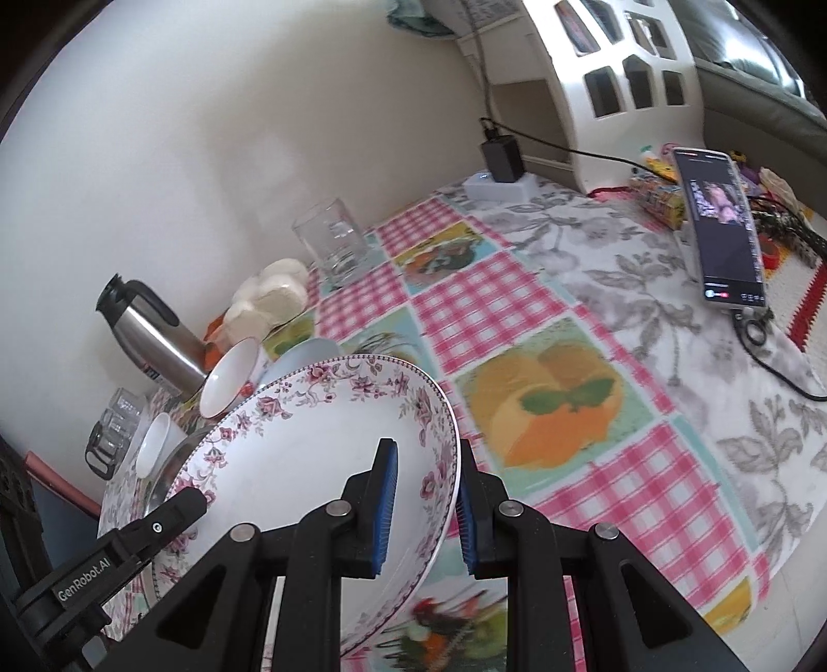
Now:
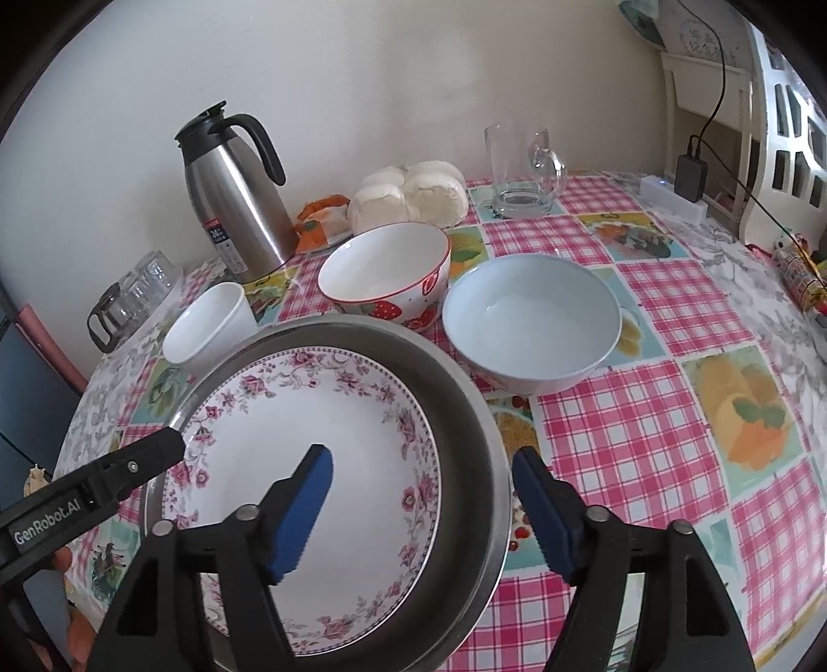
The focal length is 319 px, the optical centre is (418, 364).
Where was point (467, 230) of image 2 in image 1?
[308, 314]
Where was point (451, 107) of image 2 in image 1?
[288, 198]
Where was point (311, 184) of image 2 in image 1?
[212, 303]
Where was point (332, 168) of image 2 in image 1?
[221, 285]
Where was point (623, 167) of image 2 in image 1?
[461, 174]
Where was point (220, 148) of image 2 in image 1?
[129, 308]
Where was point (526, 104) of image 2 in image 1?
[348, 163]
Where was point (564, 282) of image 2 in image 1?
[326, 356]
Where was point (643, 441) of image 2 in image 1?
hidden
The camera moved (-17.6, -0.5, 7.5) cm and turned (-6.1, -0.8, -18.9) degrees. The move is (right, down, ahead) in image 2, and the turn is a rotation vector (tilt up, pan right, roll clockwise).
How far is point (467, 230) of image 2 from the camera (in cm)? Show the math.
Match in image 1: (308, 314)
Lens distortion: too large to triangulate
Depth ≈ 36.2 cm
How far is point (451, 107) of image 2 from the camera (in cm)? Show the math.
Match in image 1: (288, 198)
Lens distortion: too large to triangulate
Depth ≈ 41.2 cm
